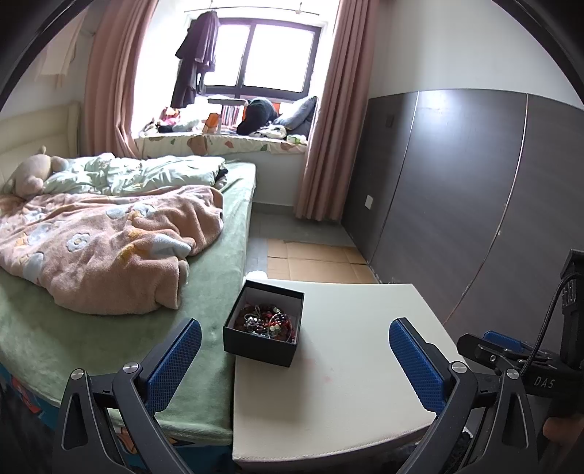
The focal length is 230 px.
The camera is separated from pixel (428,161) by 89.6 centimeters.
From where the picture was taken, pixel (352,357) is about 33.8 centimeters away.
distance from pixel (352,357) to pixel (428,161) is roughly 101.5 centimeters
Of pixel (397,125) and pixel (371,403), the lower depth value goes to pixel (371,403).
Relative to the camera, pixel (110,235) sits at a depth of 37.0 centimeters.
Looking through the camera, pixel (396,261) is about 115.4 centimeters away.
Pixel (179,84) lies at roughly 145.5 centimeters from the camera.
